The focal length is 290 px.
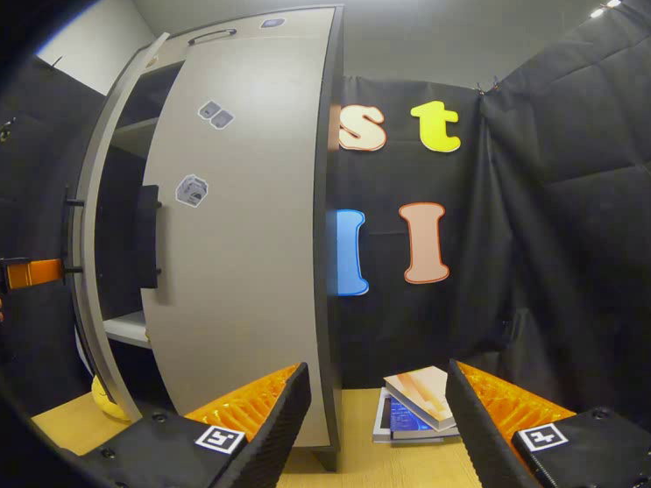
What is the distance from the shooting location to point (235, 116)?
32.4 cm

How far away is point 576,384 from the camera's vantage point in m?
0.430

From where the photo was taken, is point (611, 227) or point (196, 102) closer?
point (196, 102)

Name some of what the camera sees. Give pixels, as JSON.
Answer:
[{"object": "shoe cabinet", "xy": [305, 41]}]

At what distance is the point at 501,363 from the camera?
30.45 inches

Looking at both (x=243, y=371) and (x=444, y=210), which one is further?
(x=444, y=210)

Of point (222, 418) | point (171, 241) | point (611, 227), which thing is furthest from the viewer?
point (611, 227)

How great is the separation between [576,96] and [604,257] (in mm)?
514

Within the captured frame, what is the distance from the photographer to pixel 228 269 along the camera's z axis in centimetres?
32.6

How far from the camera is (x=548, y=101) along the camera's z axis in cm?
53.7

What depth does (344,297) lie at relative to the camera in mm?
839

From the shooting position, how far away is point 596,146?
1.300ft

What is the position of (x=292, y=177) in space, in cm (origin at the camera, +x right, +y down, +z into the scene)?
(-4.3, -9.3, 33.8)

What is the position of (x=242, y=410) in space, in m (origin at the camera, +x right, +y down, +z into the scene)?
(-0.039, 0.078, 0.095)

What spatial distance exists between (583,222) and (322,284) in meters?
0.658

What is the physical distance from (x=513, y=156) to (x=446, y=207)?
0.326 metres

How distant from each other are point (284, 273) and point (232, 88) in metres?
0.300

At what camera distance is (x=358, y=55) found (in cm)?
93.3
